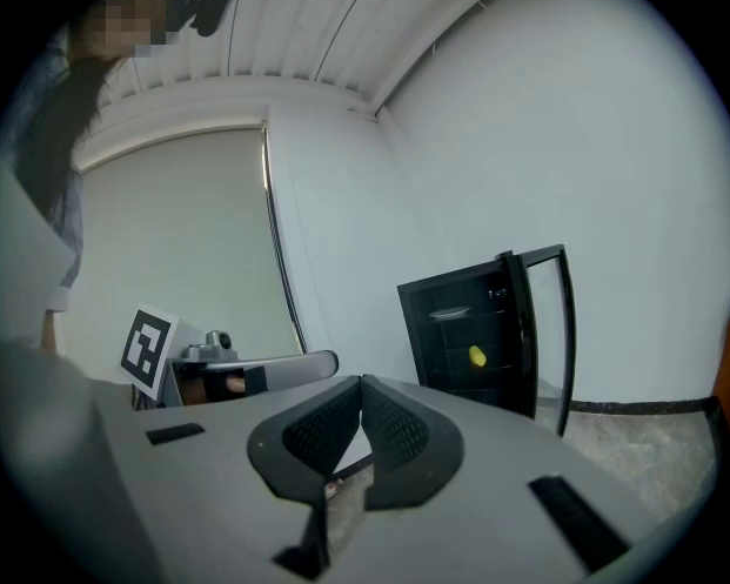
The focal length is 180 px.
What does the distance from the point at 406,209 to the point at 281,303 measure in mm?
1101

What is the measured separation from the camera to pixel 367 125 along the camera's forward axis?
4.083ft

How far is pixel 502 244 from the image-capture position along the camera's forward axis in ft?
2.850

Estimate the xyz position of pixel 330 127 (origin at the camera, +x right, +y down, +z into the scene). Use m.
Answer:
(-0.268, -1.277, 1.070)

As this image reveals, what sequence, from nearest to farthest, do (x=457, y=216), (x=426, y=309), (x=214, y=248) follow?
(x=426, y=309)
(x=214, y=248)
(x=457, y=216)

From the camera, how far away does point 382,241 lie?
3.670 ft

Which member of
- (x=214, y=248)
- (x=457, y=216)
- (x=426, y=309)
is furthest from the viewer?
(x=457, y=216)

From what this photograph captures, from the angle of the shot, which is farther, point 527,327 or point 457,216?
point 457,216

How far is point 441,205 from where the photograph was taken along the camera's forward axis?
1.118m

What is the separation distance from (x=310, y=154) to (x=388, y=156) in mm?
683

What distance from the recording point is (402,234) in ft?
3.963

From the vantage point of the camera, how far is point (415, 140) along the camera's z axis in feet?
3.698

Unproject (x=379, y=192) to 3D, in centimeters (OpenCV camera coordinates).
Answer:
(10.0, -71.5, 116.8)

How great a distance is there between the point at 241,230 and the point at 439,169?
137.1 centimetres

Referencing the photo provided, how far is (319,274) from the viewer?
0.903 m

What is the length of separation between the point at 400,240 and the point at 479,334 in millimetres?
776

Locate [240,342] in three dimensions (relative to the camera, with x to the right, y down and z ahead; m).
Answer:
(-0.687, 0.280, 0.848)

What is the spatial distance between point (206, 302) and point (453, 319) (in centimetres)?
123.0

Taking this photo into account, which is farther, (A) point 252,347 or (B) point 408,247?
(B) point 408,247

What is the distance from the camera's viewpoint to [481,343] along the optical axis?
2.399ft

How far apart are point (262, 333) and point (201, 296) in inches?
15.91

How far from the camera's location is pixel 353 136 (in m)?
1.146

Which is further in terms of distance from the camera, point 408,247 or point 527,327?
point 408,247
